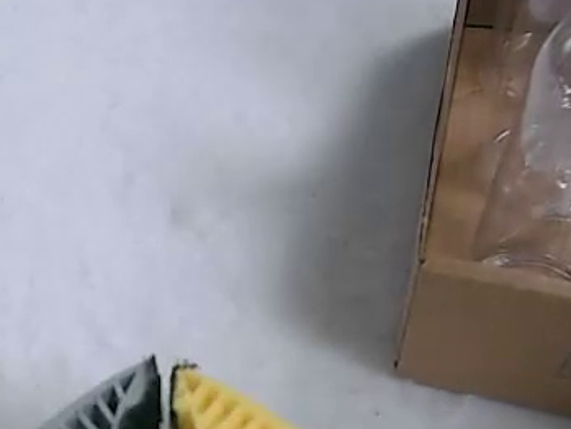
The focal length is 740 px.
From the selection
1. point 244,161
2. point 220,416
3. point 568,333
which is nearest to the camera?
point 220,416

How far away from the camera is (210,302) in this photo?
0.676 ft

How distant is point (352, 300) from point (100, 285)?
72 mm

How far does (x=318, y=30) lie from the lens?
0.272m

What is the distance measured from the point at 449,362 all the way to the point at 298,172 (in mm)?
79

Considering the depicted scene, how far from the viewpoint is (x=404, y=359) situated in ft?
0.605

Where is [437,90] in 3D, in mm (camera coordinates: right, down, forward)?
(49, -40, 251)

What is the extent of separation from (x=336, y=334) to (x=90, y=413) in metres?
0.095

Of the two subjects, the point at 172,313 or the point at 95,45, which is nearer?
the point at 172,313

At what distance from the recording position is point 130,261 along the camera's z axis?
0.215 meters

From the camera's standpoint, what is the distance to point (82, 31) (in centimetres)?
27.8

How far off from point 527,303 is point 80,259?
0.125 meters

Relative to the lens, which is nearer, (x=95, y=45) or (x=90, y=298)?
(x=90, y=298)

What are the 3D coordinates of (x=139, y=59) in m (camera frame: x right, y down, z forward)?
(-0.053, -0.056, 0.268)

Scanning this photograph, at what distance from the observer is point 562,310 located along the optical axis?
6.18 inches

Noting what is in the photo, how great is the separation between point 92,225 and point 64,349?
0.043m

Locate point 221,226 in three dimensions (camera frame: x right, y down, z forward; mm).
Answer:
(-19, 4, 221)

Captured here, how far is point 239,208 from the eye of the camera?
22.5 centimetres

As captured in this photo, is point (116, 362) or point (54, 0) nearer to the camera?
point (116, 362)

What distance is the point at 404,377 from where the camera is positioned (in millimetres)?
191

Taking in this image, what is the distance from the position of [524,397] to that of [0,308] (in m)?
0.143

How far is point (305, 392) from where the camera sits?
189 mm

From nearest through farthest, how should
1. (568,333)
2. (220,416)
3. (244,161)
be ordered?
(220,416) < (568,333) < (244,161)
